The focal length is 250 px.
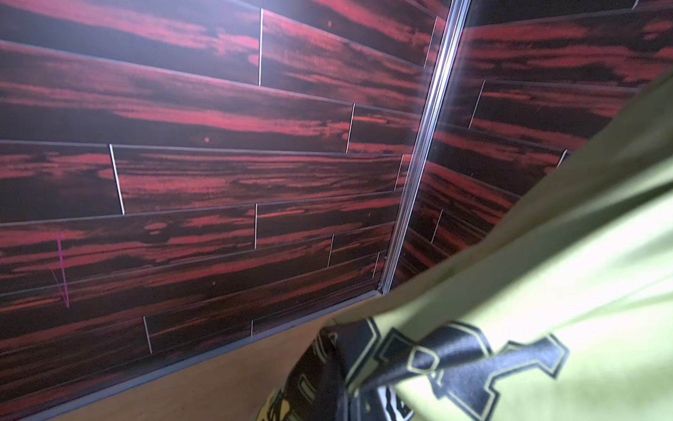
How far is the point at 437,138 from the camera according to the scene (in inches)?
29.93

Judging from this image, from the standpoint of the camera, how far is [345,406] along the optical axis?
2.72 inches

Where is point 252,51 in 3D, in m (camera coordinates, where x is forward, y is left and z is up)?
(0.460, 0.147, 0.260)

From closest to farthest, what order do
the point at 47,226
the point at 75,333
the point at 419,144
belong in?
the point at 47,226
the point at 75,333
the point at 419,144

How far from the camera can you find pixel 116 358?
21.60 inches

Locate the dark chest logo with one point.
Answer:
[461, 361]

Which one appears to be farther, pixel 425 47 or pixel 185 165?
pixel 425 47

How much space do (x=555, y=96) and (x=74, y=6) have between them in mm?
807

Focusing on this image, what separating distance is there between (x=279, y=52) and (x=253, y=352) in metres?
0.662

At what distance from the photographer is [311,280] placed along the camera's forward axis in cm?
77.4

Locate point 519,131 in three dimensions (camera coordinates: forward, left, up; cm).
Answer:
(57.6, -42.3, 16.9)

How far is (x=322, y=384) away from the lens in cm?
7.3

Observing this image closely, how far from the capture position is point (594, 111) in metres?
0.470

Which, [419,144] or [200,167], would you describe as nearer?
[200,167]

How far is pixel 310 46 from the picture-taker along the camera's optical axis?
1.669ft

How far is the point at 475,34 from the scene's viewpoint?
25.50 inches

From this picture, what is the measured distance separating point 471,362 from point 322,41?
0.569m

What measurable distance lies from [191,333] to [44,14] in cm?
58.3
